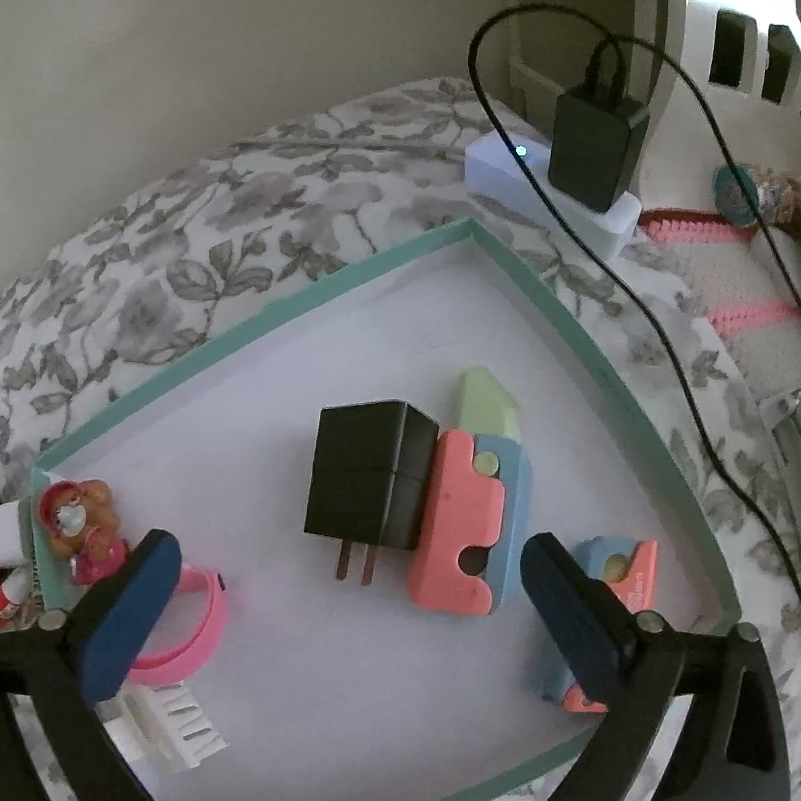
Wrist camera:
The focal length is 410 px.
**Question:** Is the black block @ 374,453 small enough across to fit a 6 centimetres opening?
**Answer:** yes

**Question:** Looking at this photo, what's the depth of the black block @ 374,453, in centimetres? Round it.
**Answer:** 14

